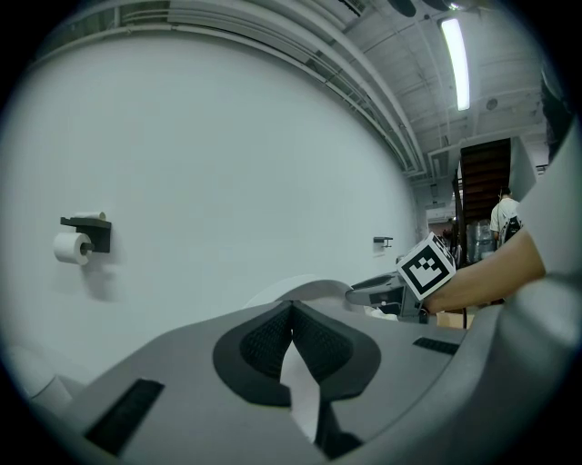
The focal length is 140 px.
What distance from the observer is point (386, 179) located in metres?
1.470

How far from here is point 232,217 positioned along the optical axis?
1.570 ft

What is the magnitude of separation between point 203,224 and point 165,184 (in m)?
0.194

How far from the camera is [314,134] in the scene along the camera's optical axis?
30.08 inches

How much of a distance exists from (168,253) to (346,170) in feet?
3.708

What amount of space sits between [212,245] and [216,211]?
12.2 cm

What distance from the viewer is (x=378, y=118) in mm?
1274

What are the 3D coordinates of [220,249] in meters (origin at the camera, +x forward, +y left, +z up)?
(0.449, 0.235, -0.055)

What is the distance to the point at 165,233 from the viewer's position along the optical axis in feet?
1.156

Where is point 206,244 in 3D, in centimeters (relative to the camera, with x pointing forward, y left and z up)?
(42.5, 27.4, -3.8)

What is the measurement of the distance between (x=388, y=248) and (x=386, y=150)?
1.606 meters

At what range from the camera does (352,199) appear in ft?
3.035

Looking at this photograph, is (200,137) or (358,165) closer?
(200,137)

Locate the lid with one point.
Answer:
(305,400)

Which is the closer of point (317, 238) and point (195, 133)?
point (195, 133)

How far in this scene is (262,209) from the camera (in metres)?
0.546

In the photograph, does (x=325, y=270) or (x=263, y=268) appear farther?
(x=325, y=270)

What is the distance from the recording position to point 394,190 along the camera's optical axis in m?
1.637
